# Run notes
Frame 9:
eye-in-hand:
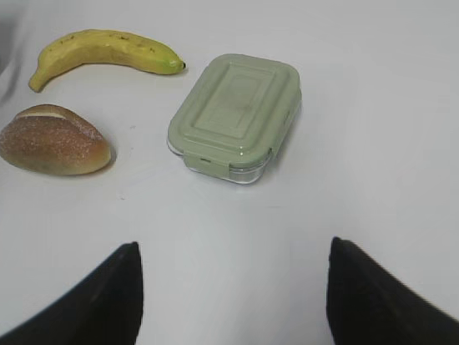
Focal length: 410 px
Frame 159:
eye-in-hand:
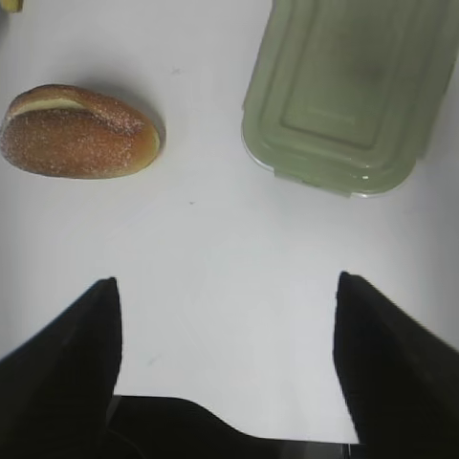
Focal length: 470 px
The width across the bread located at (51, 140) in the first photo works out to 3 in.
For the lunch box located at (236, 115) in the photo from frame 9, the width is 4 in.
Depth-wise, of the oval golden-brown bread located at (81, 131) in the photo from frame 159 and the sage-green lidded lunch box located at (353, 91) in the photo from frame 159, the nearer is the sage-green lidded lunch box.
